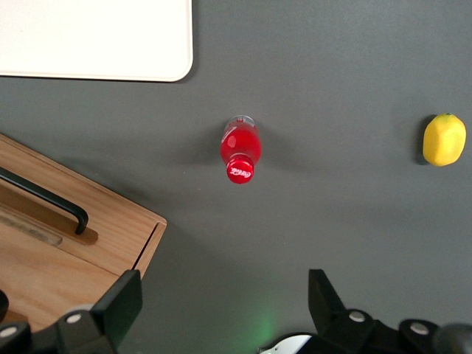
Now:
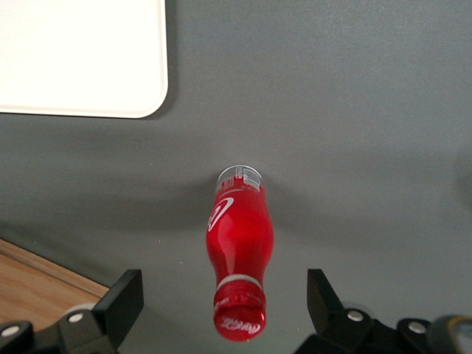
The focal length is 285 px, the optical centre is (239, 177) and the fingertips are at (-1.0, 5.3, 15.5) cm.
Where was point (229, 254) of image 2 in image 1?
[233, 147]
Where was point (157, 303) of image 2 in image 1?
[181, 221]
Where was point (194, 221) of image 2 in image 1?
[210, 157]
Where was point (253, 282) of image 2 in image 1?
[248, 156]
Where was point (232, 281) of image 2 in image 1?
[235, 155]
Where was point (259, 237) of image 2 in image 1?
[251, 142]
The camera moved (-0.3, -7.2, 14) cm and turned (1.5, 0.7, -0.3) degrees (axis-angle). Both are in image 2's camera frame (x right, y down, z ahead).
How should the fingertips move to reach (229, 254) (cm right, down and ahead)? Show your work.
In image 1: (233, 147)
Lens distortion: small
Without the rotation = (233, 147) rotated by (-1.5, -0.7, 0.3) degrees = (230, 154)
Disparity in y = 154 − 254 = -100 px
Pixels from centre = 154 − 177 = -23 px
Depth = (focal length × move down − pixels from centre × move ahead) / disparity = (285 × (-7.2) − (-23) × 14) / (-100) = (-2052 − (-322)) / (-100) = -1730 / (-100) = 17.3 cm
Right of the camera = (x − centre x) × depth / focal length = (229 − 239) × 17.3 / 285 = -0.6 cm
Down from the camera = (y − centre y) × depth / focal length = (254 − 177) × 17.3 / 285 = 4.7 cm
Offset = (right, down, depth) − fingertips = (-0.6, 4.7, 17.3) − (-1.0, 5.3, 15.5) = (0.4, -0.6, 1.8) cm
If I closed now, would that point be between the fingertips? no
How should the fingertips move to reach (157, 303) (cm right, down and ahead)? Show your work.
In image 1: (181, 221)
Lens distortion: small
Without the rotation = (181, 221) rotated by (-1.5, -0.7, 0.3) degrees = (177, 228)
Disparity in y = 228 − 303 = -75 px
Pixels from centre = 228 − 177 = 51 px
Depth = (focal length × move down − pixels from centre × move ahead) / disparity = (285 × (-7.2) − 51 × 14) / (-75) = (-2052 − 714) / (-75) = -2766 / (-75) = 36.9 cm
Right of the camera ≈ -10.7 cm
Down from the camera ≈ 16.5 cm
Offset = (right, down, depth) − fingertips = (-10.7, 16.5, 36.9) − (-1.0, 5.3, 15.5) = (-9.7, 11.2, 21.4) cm
If I closed now, would that point be between the fingertips? no
